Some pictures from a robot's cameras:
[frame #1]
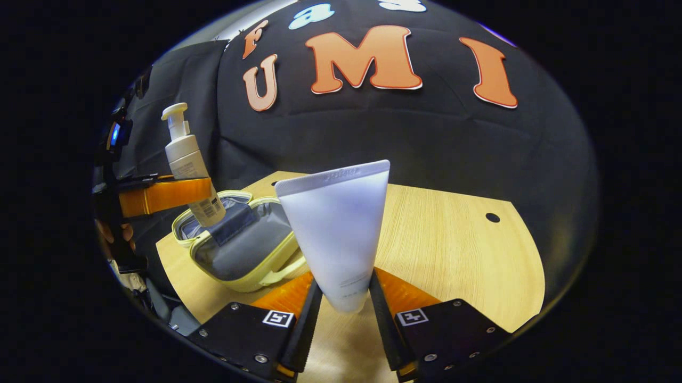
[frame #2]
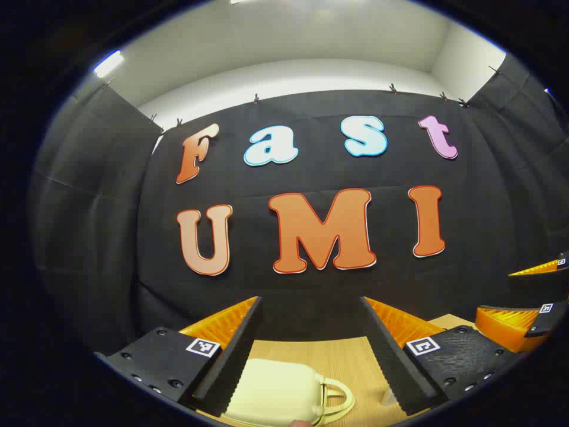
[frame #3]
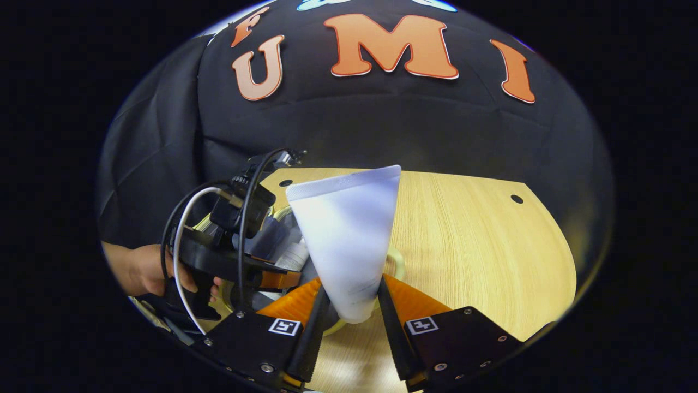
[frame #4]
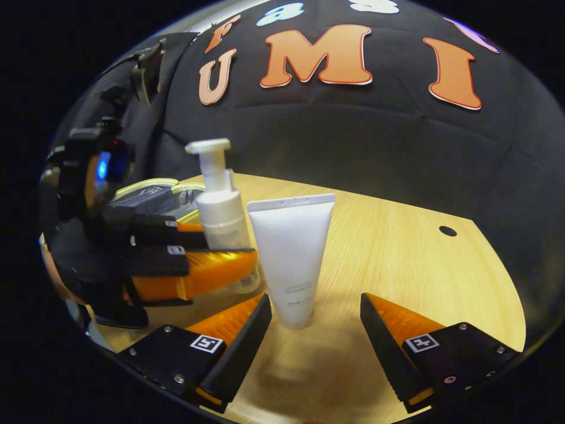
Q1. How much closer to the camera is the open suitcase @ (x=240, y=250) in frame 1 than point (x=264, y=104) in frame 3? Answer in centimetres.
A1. 12.7

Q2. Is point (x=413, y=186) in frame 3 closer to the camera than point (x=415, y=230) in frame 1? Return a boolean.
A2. false

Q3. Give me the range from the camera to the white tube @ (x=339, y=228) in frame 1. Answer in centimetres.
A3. 8.1

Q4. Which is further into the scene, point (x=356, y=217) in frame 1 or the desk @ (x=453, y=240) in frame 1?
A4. desk @ (x=453, y=240) in frame 1

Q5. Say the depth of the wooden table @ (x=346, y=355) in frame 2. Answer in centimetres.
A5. 46.8

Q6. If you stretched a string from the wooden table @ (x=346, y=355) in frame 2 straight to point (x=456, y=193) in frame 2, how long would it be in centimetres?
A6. 89.0

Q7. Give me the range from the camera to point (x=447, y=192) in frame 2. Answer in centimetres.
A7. 57.2

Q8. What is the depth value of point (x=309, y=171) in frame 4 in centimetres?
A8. 65.1

